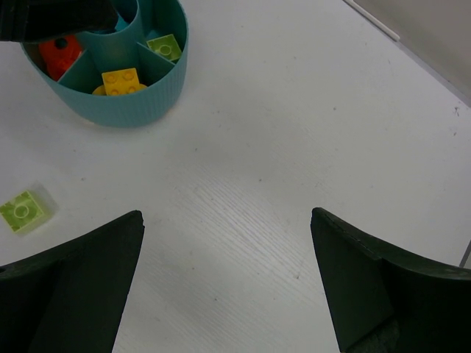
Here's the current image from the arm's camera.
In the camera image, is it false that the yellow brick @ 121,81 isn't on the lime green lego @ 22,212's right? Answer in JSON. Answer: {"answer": "yes"}
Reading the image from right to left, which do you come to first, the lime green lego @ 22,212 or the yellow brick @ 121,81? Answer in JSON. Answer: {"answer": "the yellow brick"}
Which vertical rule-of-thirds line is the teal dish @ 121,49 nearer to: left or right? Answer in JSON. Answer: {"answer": "left"}
